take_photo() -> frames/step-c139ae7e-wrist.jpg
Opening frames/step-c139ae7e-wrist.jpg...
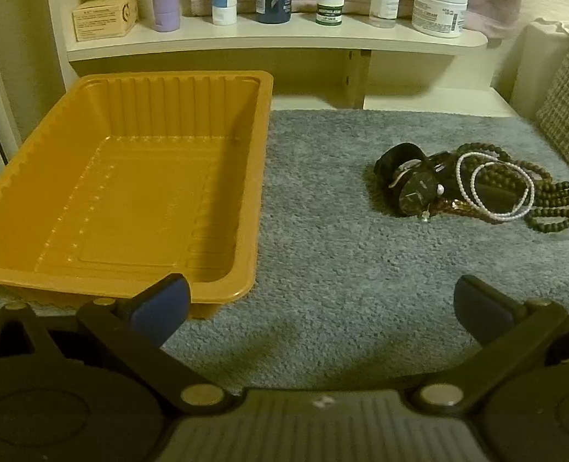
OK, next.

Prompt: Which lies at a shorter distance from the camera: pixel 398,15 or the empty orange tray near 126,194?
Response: empty orange tray near 126,194

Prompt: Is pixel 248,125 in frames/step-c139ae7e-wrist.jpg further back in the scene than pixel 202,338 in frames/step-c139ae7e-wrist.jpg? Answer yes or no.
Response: Yes

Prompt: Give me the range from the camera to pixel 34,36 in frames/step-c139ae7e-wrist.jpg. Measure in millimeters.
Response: 442

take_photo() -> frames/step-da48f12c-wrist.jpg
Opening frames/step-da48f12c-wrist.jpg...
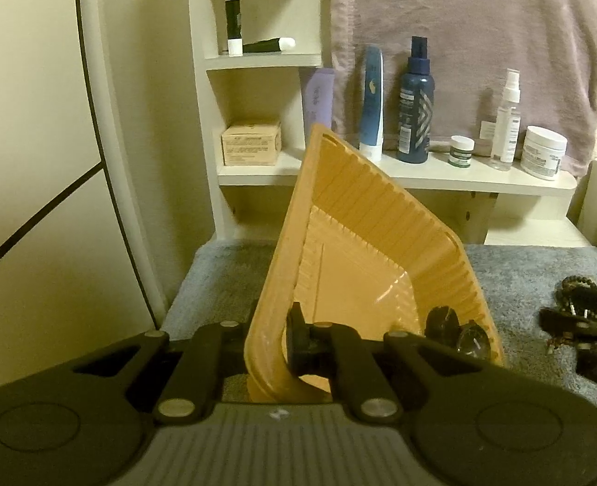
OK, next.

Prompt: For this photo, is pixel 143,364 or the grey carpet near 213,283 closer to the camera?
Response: pixel 143,364

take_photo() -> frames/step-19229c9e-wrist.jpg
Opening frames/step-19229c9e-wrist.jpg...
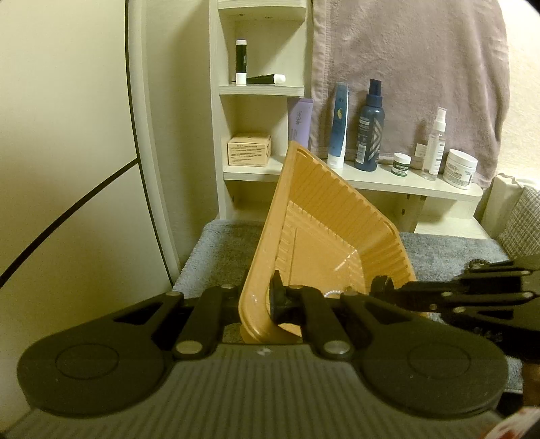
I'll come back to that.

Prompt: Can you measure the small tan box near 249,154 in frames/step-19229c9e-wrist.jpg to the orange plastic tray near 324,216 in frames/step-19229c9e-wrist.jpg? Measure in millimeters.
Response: 152

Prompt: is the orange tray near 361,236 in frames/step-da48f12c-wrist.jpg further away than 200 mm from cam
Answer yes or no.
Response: Yes

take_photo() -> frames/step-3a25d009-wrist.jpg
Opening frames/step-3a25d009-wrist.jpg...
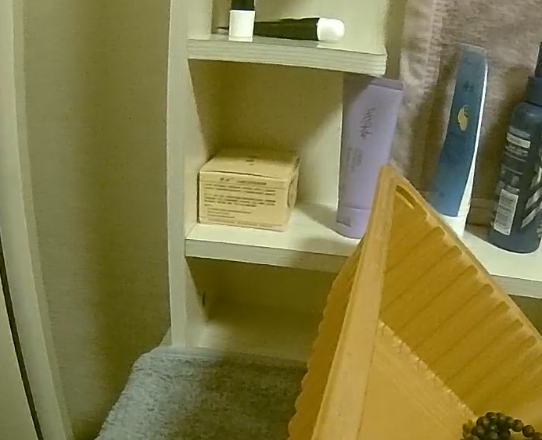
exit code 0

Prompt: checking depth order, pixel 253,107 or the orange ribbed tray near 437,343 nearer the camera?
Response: orange ribbed tray near 437,343

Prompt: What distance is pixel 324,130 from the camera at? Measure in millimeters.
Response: 446

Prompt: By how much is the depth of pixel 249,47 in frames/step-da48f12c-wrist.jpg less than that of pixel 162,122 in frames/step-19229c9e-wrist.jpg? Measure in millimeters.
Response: 117

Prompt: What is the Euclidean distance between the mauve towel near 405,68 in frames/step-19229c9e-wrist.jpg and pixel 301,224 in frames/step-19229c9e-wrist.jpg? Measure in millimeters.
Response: 324

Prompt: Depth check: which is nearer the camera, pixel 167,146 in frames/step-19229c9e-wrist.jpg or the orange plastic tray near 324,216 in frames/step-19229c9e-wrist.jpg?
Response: orange plastic tray near 324,216 in frames/step-19229c9e-wrist.jpg

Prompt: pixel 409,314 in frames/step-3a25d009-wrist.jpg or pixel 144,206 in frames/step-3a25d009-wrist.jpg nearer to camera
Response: pixel 409,314 in frames/step-3a25d009-wrist.jpg

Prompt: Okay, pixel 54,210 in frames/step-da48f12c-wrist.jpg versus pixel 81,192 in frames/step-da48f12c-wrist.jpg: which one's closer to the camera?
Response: pixel 54,210 in frames/step-da48f12c-wrist.jpg

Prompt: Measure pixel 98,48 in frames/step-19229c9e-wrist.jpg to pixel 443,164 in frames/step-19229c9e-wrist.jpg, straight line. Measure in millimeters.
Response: 633

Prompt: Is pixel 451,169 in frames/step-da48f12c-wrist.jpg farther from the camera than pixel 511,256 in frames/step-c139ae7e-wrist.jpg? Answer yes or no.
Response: Yes

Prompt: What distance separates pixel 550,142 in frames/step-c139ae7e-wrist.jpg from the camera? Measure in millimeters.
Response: 429

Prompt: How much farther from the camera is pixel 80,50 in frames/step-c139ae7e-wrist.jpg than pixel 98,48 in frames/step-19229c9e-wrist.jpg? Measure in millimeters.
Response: 119

